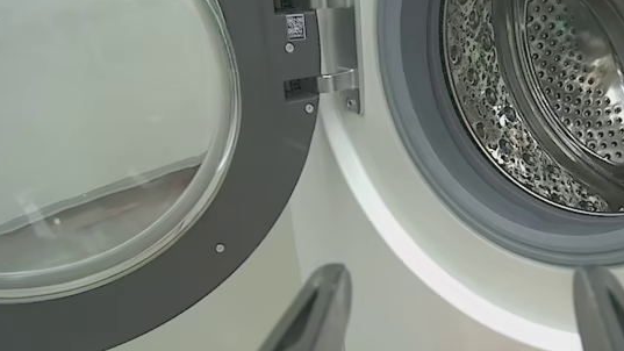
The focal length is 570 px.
> What's the depth to the spot at pixel (26, 181)?
The camera is 0.412 metres from the spot at pixel (26, 181).
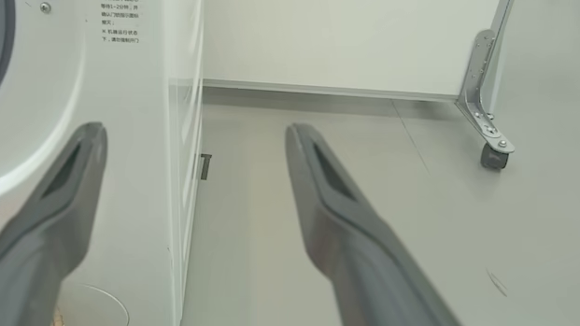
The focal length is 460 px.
> What's the depth to the spot at pixel (267, 318)?
The camera is 0.643 metres from the spot at pixel (267, 318).
